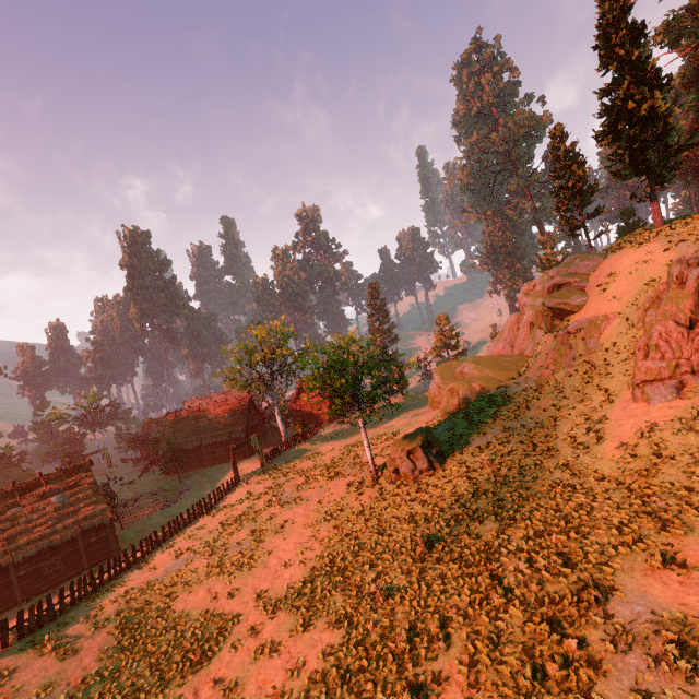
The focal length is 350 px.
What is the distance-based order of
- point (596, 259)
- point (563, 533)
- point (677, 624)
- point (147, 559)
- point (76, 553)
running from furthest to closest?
point (76, 553) → point (596, 259) → point (147, 559) → point (563, 533) → point (677, 624)

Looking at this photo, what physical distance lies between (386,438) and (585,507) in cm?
2409

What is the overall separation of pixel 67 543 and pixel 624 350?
1637 inches

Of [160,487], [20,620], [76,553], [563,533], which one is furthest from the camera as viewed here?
[160,487]

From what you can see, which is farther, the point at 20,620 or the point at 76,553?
the point at 76,553

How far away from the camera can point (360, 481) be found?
25188 millimetres

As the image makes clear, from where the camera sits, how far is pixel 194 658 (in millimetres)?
14531

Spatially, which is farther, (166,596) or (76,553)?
(76,553)

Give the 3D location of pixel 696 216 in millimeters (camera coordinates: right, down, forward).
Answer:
(23968, -9172, 24156)

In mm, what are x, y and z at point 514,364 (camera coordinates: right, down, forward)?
(16363, 1458, 34562)

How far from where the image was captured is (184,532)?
26.7 m

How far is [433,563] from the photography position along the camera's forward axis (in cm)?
1426

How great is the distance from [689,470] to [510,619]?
27.2ft

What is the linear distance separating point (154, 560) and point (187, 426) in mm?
27717

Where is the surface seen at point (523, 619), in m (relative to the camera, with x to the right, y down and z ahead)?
(5.14, 7.98, 10.31)

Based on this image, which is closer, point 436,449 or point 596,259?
point 436,449

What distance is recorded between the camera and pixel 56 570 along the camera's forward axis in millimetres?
27188

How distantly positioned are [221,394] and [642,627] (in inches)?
2793

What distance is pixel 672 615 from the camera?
8.66 m

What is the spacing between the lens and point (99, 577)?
69.8 feet

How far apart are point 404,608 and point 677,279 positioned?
20278 mm

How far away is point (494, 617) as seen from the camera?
35.0 ft

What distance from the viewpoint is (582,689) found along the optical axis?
8320mm
